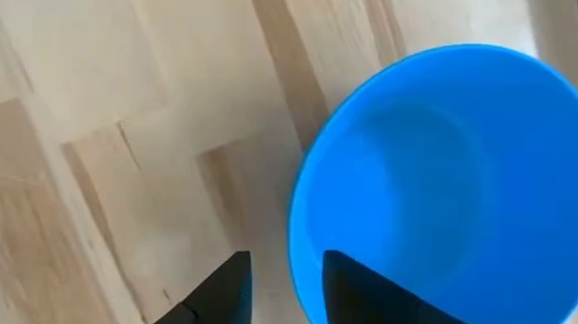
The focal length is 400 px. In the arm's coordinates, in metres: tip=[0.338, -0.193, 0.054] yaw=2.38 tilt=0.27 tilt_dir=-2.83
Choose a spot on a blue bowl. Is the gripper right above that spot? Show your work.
Blue bowl: pixel (456, 179)
Going straight down, the gripper lands at: (259, 223)
Error right in the picture: about 0.090 m
Error up in the picture: about 0.018 m
Picture right, in the arm's axes = (cos(yaw), sin(yaw)) = (cos(2.38), sin(2.38)) = (-0.724, 0.690)
Picture up, in the arm's axes = (-sin(yaw), cos(yaw)) = (-0.690, -0.724)
Move = error right * picture right + error up * picture up = 0.090 * (-0.724, 0.690) + 0.018 * (-0.690, -0.724) = (-0.078, 0.049) m
Target = tip + move = (0.338, -0.193) + (-0.078, 0.049) = (0.260, -0.144) m
Distance to move = sqrt((-0.078)^2 + 0.049^2) = 0.092 m
Lined up (within 0.02 m)? 0.092 >= 0.02, so no
